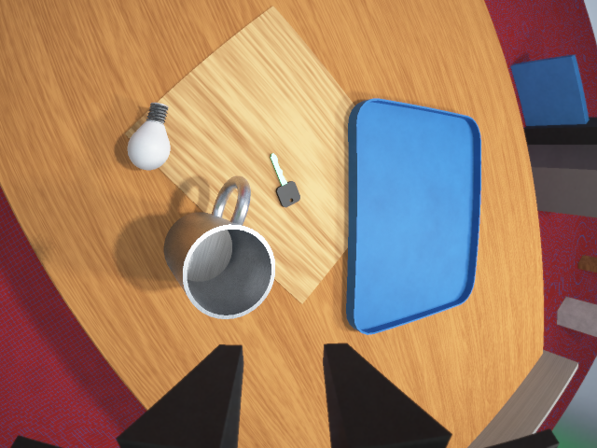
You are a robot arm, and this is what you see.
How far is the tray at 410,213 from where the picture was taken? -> about 17.9 inches
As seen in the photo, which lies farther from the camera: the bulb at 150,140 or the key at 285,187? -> the key
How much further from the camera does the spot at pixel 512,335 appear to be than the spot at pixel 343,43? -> about 11.0 inches
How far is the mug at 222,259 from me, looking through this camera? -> about 13.5 inches
